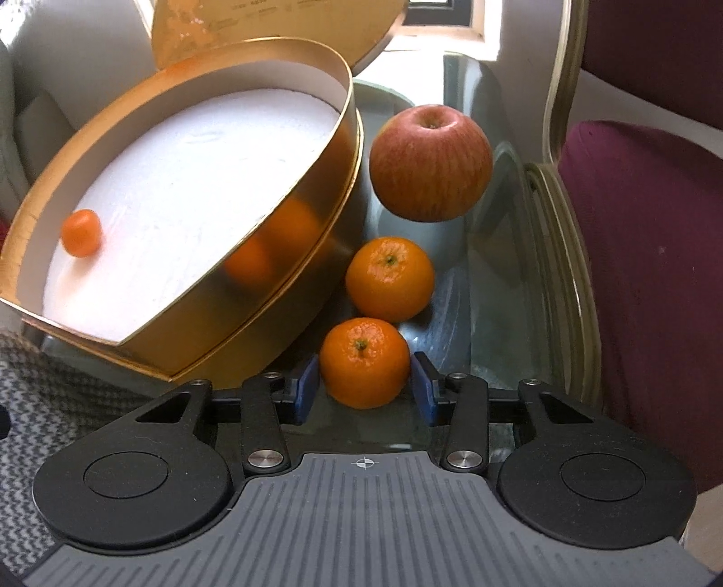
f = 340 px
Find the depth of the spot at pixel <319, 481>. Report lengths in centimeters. roughly 5.4 centimeters
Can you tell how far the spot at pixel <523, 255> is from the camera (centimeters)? roughly 27.9 centimeters
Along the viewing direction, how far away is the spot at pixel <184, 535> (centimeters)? roughly 3.7 centimeters
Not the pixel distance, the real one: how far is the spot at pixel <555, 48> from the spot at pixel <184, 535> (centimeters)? roughly 49.7 centimeters
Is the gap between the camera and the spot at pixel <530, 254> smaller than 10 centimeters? no
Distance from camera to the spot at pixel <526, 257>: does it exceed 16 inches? no
